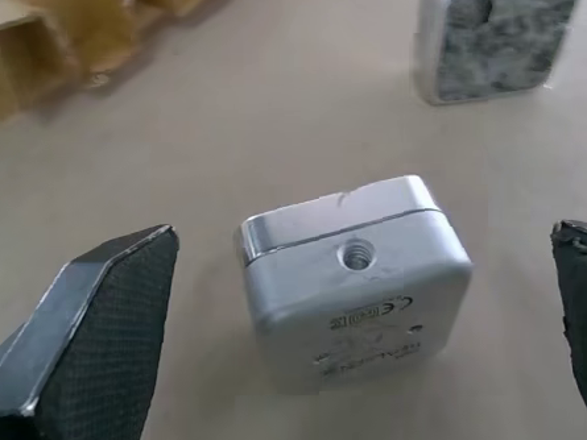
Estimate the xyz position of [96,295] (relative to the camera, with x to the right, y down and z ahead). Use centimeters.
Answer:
(-2.5, 1.0, 6.9)

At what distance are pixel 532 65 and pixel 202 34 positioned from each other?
0.400 feet

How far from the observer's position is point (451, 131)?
16.2 cm

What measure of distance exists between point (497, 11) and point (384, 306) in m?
0.100

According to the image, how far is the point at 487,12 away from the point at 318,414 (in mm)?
117

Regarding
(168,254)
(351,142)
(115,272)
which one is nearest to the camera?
(115,272)

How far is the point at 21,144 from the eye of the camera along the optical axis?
6.80 inches

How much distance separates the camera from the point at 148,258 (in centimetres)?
9.0

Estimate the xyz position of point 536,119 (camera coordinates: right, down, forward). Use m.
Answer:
(0.078, -0.032, 0.162)

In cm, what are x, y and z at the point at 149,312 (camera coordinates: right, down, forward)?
(-2.4, 1.6, 8.9)

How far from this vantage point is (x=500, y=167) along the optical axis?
15.2 cm

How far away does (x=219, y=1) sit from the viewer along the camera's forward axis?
0.217 metres

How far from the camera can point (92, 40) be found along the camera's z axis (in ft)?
0.590

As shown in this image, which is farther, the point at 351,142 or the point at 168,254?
the point at 351,142

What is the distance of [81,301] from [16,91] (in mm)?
123

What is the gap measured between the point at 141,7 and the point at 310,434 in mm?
161

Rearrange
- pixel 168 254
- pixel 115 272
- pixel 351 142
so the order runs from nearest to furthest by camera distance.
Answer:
pixel 115 272
pixel 168 254
pixel 351 142

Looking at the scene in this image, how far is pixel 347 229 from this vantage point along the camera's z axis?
0.098 m

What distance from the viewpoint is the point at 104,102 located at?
18.2 centimetres

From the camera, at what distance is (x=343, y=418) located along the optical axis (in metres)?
0.112

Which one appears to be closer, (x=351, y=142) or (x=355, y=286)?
(x=355, y=286)

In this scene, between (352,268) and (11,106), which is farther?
(11,106)

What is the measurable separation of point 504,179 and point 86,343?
123 millimetres
